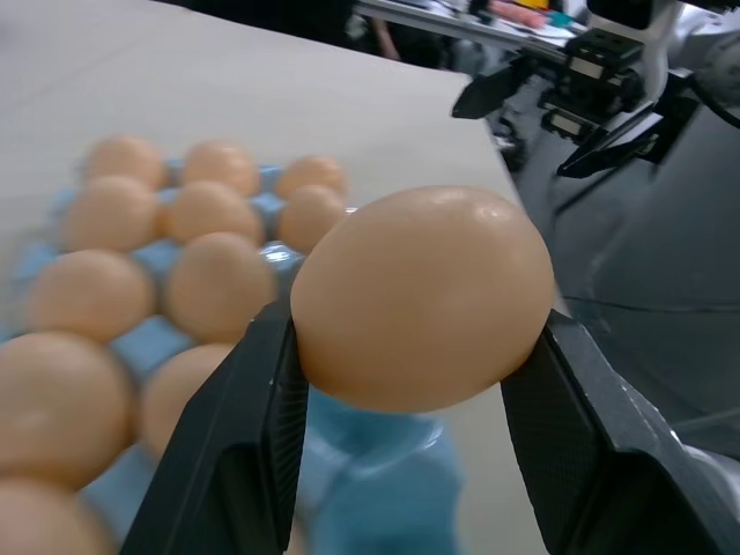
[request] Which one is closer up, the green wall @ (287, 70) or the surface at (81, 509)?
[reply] Not in this picture.
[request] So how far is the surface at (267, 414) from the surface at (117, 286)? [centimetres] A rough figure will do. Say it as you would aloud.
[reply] Thirteen centimetres.
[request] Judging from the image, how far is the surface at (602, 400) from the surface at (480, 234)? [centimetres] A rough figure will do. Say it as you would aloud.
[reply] Three centimetres.
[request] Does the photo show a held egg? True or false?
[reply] True.
